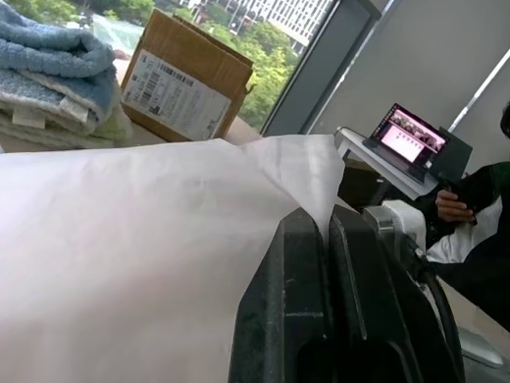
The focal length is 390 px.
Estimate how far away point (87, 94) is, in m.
0.360
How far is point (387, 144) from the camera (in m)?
1.111
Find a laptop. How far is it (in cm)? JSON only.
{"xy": [404, 140], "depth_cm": 110.2}
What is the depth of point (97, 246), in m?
0.096
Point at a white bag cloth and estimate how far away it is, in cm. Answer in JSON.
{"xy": [115, 258], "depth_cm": 9.3}
